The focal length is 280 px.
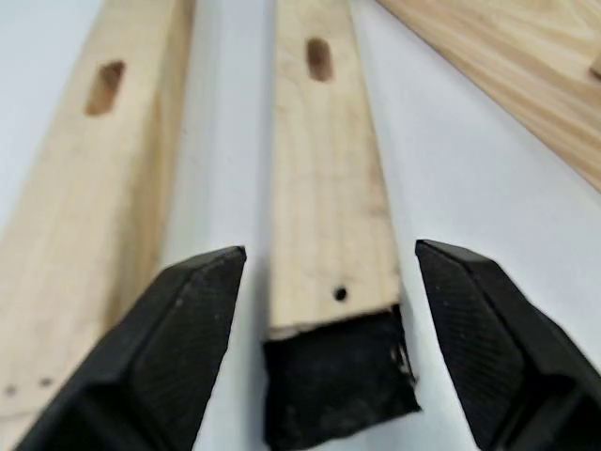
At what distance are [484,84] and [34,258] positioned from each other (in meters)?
0.218

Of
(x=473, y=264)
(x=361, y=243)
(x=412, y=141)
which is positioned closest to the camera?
(x=473, y=264)

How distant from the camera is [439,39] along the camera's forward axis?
6.82 inches

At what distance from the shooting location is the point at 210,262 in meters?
0.076

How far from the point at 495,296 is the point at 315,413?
57 millimetres

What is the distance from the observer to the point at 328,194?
0.106 m

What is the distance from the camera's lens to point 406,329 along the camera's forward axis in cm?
10.7

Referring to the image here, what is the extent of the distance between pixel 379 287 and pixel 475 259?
0.029 metres

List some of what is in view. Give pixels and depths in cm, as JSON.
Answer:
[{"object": "leg", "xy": [329, 196], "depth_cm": 10.5}]

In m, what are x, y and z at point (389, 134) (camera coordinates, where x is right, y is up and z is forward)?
(0.036, 0.052, 0.142)

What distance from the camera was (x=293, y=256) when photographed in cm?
9.6

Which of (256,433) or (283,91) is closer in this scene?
(256,433)

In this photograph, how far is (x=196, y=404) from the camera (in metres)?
0.066

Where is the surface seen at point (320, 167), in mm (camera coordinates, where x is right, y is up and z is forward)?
(1, 28, 111)

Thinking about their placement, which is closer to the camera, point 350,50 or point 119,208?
point 119,208

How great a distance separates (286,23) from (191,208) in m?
0.115

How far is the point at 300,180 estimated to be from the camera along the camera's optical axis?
0.108 meters

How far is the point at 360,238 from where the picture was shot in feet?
0.322
